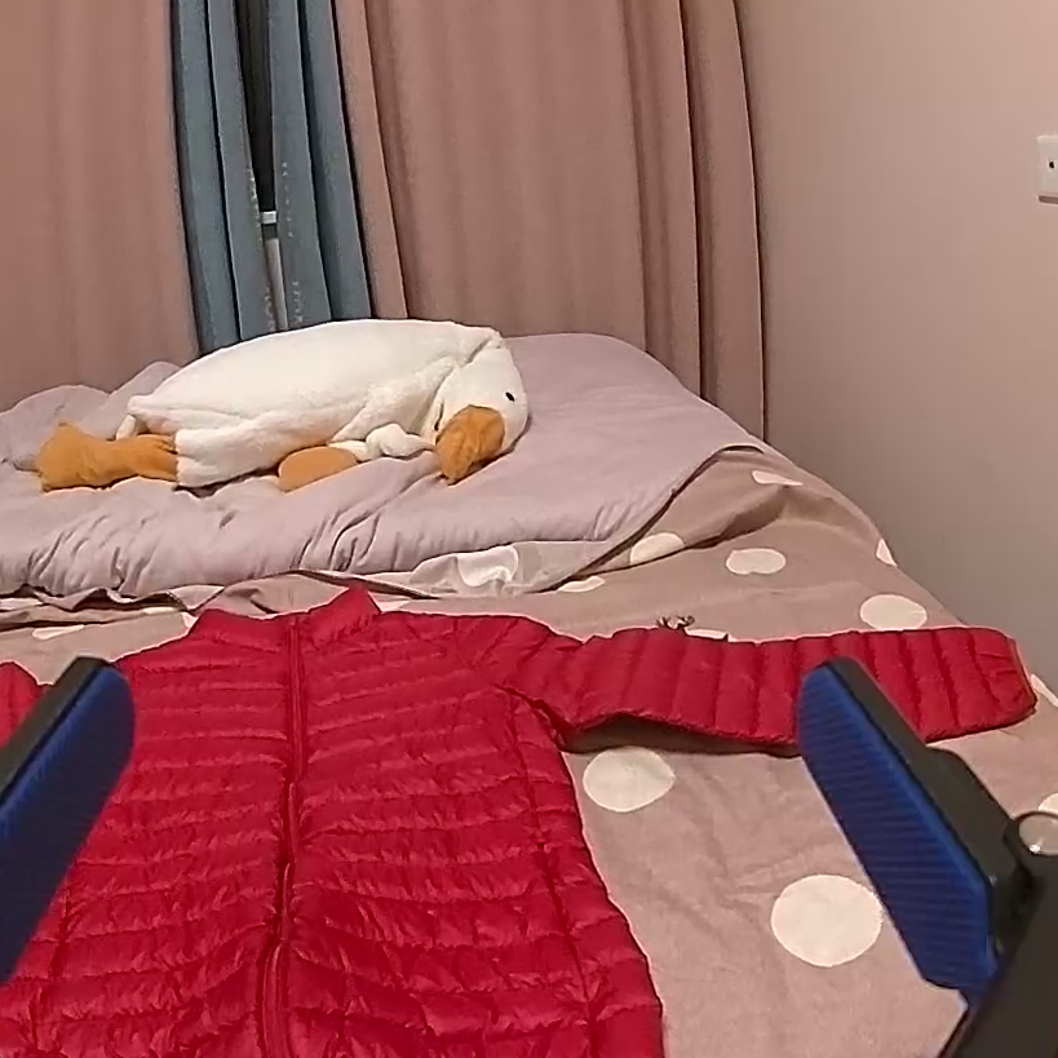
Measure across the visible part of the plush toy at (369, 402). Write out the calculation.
Actual span ≈ 54.1 cm
Edge pixels: (130, 412), (526, 396)
Span in the image = √((526 - 130)² + (412 - 396)²) = 396 px
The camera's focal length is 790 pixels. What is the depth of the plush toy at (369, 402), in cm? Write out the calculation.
Depth = focal length × actual span / span in the image = 790 × 54.1 / 396 = 107.9 cm
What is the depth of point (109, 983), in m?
0.32
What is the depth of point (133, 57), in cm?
139.3
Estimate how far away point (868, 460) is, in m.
1.35
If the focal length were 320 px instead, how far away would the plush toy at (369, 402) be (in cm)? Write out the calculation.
Depth = focal length × actual span / span in the image = 320 × 54.1 / 396 = 43.7 cm
